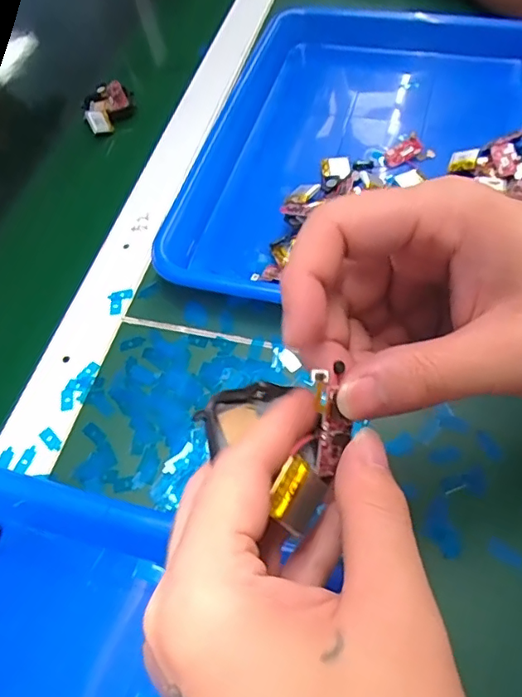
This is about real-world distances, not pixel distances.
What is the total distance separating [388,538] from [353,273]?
0.297 feet

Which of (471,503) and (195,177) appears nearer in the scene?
(471,503)

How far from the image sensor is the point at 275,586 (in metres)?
0.124

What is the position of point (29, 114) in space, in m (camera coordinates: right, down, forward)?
(-0.507, -0.512, 1.139)

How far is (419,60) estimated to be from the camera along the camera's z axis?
0.470 metres

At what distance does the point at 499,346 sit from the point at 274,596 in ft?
0.322

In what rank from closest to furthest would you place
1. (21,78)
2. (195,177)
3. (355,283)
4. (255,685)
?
(255,685) < (355,283) < (195,177) < (21,78)

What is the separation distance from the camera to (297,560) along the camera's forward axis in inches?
6.92

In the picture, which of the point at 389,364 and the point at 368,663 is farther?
the point at 389,364

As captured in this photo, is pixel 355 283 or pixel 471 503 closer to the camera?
pixel 355 283

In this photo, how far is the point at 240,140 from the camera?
0.415 metres

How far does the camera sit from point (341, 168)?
391mm

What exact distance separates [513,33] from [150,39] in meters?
0.996

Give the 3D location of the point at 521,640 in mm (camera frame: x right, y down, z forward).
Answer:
(117, 131, 233)

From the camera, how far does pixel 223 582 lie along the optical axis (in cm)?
11.9

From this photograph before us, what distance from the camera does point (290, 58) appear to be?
1.599 feet

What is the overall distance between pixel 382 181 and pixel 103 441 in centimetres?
26.7

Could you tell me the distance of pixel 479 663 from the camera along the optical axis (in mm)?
230

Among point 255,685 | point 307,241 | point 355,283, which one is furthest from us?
point 355,283

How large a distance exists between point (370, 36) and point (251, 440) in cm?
45.4

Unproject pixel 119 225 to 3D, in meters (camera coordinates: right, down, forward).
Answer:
(-0.108, -0.094, 0.399)

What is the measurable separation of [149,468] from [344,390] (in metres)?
0.161

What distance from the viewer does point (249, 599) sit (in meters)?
0.118
